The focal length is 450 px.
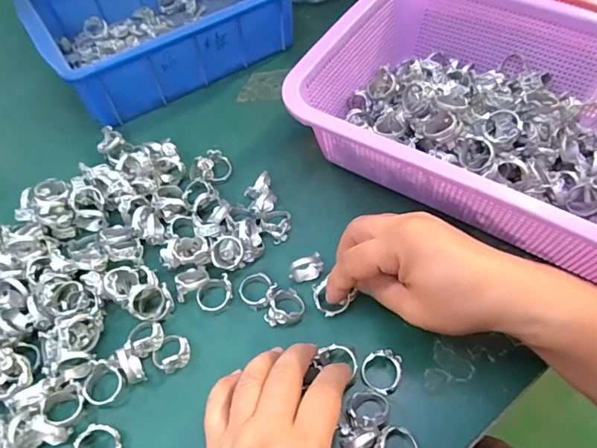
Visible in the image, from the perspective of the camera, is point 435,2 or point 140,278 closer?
point 140,278

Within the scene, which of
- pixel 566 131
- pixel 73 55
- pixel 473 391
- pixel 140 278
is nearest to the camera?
pixel 473 391

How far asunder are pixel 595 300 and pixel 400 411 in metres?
0.131

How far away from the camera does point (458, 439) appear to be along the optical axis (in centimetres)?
27.7

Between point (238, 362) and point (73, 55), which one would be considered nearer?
point (238, 362)

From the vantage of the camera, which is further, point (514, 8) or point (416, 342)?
point (514, 8)

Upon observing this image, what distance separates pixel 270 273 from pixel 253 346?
2.18 inches

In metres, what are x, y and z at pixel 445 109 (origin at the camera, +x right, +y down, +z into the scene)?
(0.108, -0.084, 0.330)

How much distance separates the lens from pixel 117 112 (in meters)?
0.424

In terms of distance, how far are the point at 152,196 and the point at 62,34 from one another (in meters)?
0.260

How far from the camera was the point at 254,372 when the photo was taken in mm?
268

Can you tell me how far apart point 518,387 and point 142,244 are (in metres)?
0.288

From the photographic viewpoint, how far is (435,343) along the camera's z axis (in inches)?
12.06

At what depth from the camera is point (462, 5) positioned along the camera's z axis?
406 millimetres

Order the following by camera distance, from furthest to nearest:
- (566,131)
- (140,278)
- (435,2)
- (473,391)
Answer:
(435,2), (566,131), (140,278), (473,391)

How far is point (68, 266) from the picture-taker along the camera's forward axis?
333 millimetres

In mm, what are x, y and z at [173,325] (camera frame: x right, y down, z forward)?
(-90, 73, 322)

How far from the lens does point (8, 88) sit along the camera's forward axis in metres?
0.474

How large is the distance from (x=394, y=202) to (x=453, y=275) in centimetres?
13.3

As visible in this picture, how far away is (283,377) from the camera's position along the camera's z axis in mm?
258

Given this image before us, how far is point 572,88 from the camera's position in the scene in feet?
1.292

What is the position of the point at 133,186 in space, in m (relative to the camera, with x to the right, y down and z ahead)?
(-0.138, -0.031, 0.374)

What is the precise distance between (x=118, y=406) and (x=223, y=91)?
306 mm
